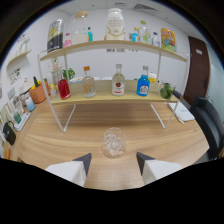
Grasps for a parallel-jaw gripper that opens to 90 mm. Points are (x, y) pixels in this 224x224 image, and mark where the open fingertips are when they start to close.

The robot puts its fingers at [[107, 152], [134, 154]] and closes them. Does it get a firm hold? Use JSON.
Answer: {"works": false, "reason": "slips"}

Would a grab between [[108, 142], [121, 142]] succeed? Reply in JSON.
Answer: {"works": false, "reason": "too_narrow"}

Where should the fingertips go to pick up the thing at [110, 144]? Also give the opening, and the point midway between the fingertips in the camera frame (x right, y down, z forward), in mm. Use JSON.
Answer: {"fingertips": [[100, 142], [128, 143]], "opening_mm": 88, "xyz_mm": [8, 97, 263]}

